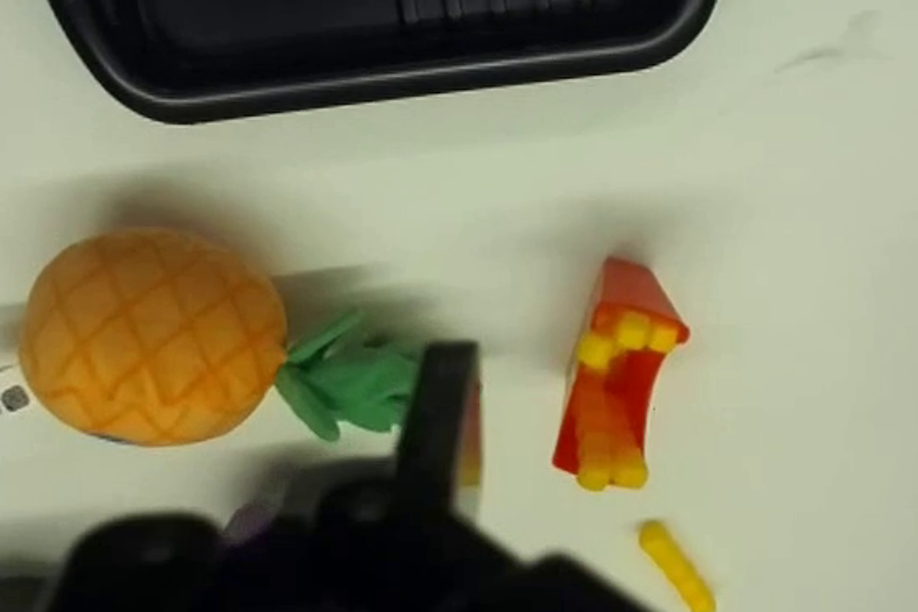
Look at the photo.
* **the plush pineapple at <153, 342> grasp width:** 95 mm.
